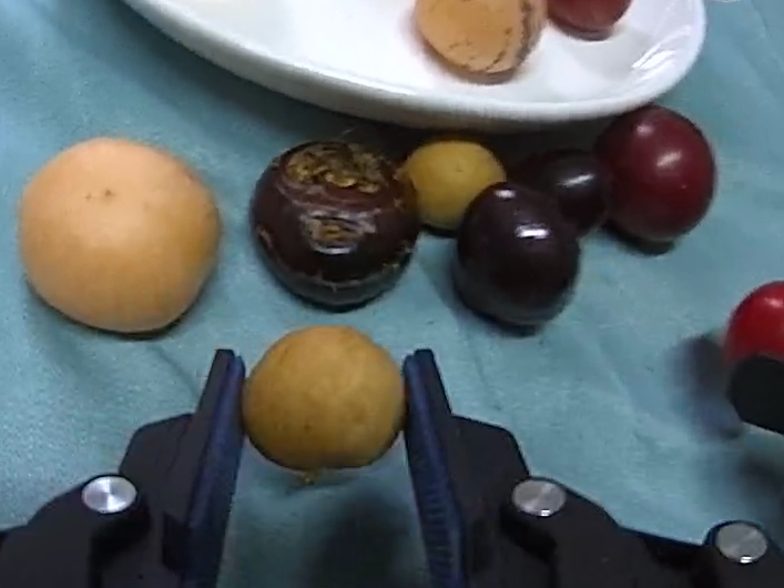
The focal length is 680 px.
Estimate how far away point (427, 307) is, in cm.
16.3
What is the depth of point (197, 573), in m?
0.073
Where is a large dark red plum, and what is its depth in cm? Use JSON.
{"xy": [657, 175], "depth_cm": 16.8}
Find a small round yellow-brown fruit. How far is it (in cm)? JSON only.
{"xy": [324, 397], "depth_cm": 10.7}
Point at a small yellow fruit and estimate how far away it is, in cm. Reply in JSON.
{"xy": [451, 184], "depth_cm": 16.8}
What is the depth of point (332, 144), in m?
0.170
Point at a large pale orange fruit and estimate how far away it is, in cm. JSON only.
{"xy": [119, 234], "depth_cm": 13.2}
